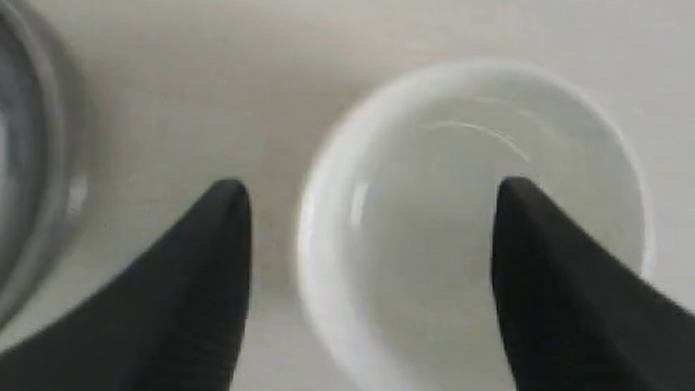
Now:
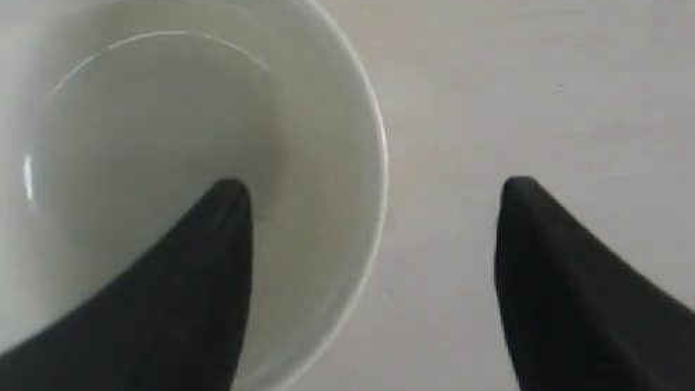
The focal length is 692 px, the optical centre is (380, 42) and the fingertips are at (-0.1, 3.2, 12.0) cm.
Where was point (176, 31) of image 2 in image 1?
[465, 120]
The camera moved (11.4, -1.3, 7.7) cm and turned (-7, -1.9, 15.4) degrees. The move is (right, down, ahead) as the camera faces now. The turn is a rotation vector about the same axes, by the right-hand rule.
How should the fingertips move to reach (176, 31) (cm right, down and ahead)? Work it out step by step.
In image 1: (465, 120)
Lens distortion: small
With the camera's turn undone = (465, 120) rotated by (7, 1.9, -15.4) degrees = (494, 8)
Disparity in x = 494 − 176 = 318 px
Pixels from centre = 494 − 380 = 114 px
Depth = (focal length × move right − pixels from centre × move ahead) ÷ disparity = (692 × 11.4 − 114 × 7.7) ÷ 318 = (7888.8 − 877.8) ÷ 318 = 7011 ÷ 318 = 22.0 cm
Right of the camera = (x − centre x) × depth ÷ focal length = (176 − 380) × 22.0 ÷ 692 = -6.5 cm
Down from the camera = (y − centre y) × depth ÷ focal length = (31 − 42) × 22.0 ÷ 692 = -0.3 cm
Offset = (right, down, depth) − fingertips = (-6.5, -0.3, 22.0) − (-0.1, 3.2, 12.0) = (-6.4, -3.5, 10.0) cm
Between the fingers? no
